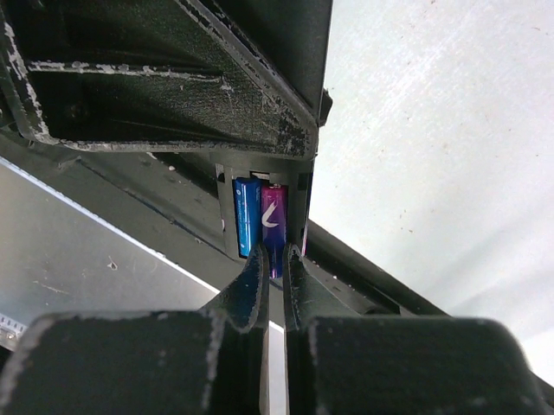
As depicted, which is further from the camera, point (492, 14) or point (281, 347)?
point (281, 347)

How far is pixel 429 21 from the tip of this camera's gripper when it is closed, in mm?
200

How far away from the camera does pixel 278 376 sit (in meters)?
0.51

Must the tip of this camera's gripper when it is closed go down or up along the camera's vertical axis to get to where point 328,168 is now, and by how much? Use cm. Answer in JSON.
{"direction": "up", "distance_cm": 5.5}

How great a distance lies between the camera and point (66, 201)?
391mm

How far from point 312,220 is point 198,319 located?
12.43 inches

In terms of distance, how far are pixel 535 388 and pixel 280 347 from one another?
476mm

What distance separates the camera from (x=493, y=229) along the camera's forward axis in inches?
12.44

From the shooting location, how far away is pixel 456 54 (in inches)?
9.49

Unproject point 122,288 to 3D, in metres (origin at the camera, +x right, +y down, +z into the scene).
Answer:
(-0.219, 0.108, 0.466)

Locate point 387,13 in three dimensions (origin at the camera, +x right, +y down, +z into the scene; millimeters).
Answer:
(75, -138, 235)

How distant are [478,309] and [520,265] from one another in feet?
0.24

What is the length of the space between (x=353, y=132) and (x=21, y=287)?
1.790ft

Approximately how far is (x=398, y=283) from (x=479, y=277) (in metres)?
0.08

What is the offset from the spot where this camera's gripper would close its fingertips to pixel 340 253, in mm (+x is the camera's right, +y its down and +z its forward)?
(67, 31, 220)

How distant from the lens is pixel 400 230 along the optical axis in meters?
0.34

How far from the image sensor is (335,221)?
0.34m

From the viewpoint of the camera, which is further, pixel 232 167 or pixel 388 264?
pixel 388 264

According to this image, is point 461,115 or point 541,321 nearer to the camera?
point 461,115

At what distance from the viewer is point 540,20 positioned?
8.74 inches

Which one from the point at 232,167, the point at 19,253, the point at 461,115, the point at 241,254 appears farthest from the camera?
the point at 19,253

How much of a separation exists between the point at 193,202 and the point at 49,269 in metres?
0.28

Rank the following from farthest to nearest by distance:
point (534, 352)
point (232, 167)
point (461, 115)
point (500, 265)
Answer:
point (534, 352) > point (500, 265) > point (461, 115) > point (232, 167)

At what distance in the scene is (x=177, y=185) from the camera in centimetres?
35.1

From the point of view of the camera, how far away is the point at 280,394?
0.54 metres

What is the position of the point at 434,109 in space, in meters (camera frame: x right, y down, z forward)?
(0.122, -0.079, 0.265)

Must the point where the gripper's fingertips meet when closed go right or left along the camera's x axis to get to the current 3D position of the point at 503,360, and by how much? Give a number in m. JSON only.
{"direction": "right", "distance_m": 0.022}
